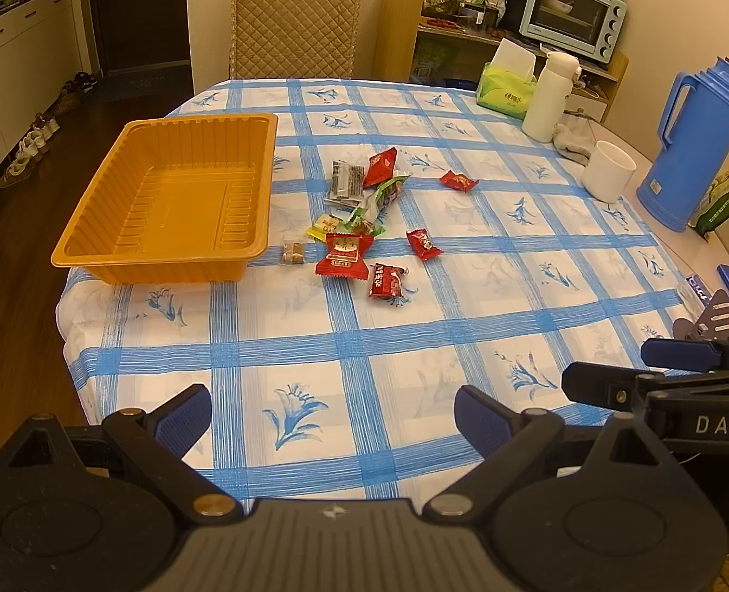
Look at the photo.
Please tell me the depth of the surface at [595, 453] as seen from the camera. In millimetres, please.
Depth: 70 millimetres.
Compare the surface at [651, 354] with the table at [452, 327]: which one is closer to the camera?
Closer: the surface at [651, 354]
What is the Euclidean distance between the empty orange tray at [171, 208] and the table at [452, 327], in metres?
That's roughly 0.360 metres.
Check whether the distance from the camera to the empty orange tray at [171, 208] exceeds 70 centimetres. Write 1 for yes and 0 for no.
0
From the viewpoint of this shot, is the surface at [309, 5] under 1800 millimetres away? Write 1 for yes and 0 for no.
1
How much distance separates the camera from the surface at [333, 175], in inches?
Its depth is about 19.5 inches.
